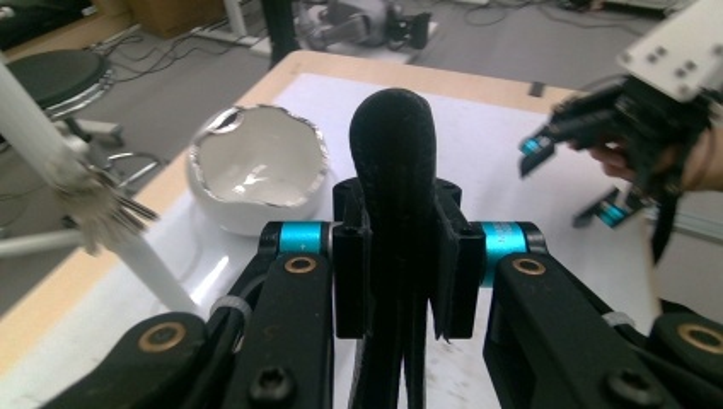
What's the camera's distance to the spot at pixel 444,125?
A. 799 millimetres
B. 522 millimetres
B

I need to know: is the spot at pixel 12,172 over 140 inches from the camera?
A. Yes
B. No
B

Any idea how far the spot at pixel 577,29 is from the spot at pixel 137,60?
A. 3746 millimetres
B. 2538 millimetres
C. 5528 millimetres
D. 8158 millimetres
B

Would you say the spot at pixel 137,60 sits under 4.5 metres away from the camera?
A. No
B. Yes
B

